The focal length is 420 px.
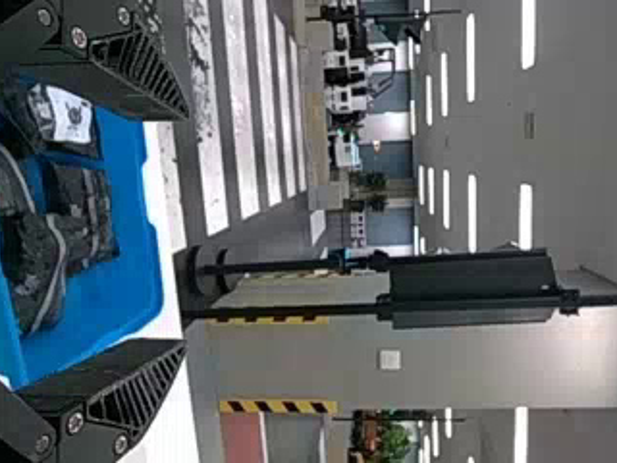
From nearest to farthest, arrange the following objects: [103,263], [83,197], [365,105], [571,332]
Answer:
[83,197]
[103,263]
[571,332]
[365,105]

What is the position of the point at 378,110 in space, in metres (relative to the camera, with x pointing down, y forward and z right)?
(-3.213, 10.991, 1.886)

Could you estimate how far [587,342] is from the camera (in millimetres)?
2402

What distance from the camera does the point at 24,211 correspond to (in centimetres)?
40.4

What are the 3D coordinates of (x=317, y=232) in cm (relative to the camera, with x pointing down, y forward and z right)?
(1.8, 781.3, 17.7)

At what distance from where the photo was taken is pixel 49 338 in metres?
0.455

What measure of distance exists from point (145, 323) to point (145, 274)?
0.063m

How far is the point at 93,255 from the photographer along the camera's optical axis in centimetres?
49.8

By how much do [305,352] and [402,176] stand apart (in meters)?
9.062

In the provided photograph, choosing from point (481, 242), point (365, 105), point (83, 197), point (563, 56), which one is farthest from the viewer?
point (365, 105)

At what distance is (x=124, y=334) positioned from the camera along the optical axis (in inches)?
19.76

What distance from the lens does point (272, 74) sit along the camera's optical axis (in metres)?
4.774

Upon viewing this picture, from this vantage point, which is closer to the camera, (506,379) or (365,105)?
(506,379)

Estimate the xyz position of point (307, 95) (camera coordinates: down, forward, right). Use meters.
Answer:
(-2.375, 7.283, -0.005)

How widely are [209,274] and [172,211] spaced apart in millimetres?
529

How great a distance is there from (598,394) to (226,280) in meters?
2.558

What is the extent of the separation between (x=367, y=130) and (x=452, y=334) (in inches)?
364.25

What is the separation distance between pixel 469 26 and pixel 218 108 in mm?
5005

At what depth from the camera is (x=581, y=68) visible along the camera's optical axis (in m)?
3.017

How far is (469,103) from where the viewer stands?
6483 millimetres

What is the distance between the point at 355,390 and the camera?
2679 millimetres

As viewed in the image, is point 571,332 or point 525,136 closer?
point 571,332

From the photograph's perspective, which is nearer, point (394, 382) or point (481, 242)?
point (394, 382)
